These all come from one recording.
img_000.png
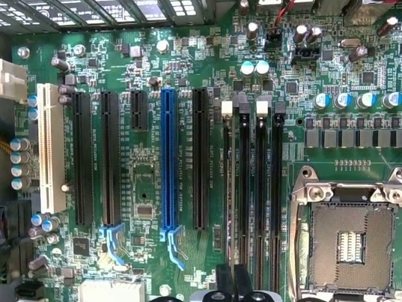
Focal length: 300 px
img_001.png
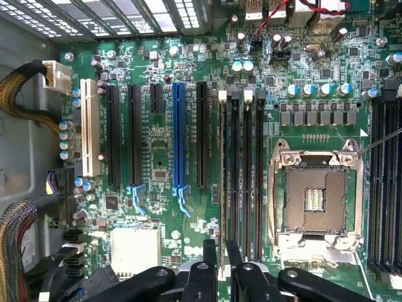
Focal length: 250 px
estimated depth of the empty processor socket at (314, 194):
210 mm
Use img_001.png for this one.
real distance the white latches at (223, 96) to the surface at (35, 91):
165 mm
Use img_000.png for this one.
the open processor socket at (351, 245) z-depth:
182 mm
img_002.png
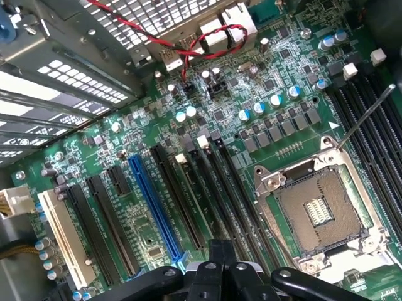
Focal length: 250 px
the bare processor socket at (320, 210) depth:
192 mm
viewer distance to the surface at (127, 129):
211 mm
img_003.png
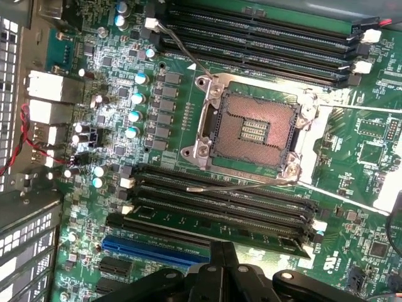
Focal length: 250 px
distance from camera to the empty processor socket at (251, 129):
192 mm
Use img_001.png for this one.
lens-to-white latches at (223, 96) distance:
198 mm
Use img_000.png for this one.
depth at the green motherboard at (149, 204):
202 mm
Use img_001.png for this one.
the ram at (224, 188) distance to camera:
218 mm
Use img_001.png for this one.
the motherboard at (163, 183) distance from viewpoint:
227 mm
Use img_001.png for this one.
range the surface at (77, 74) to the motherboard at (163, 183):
130 mm
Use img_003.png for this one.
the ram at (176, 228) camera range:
175 mm
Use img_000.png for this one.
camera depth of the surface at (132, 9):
178 mm
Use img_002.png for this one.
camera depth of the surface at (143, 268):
210 mm
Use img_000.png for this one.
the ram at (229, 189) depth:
191 mm
